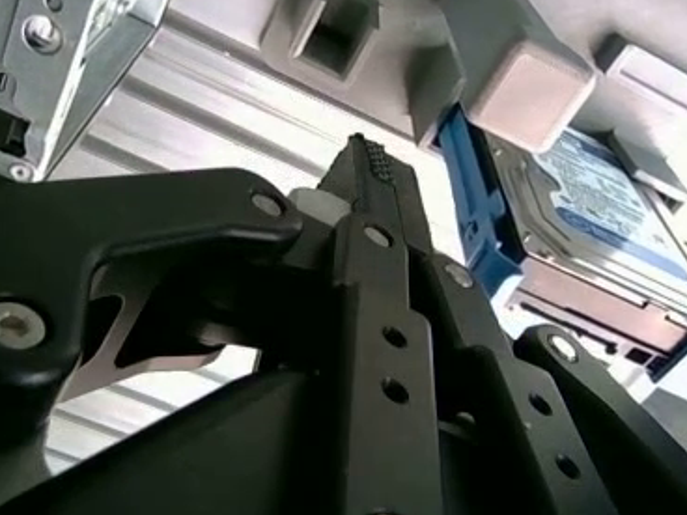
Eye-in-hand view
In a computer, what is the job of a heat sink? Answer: Drawing heat away from components
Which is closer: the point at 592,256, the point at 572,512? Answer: The point at 572,512
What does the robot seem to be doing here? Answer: It seems to be handling or assembling computer parts.
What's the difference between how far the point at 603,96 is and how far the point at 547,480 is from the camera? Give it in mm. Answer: 267 mm
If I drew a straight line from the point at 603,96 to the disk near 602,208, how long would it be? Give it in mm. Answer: 90 mm
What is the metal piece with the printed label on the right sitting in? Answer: A blue plastic holder
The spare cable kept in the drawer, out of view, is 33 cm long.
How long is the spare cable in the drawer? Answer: 33 cm
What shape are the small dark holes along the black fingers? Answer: Round
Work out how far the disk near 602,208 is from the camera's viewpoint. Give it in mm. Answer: 282 mm
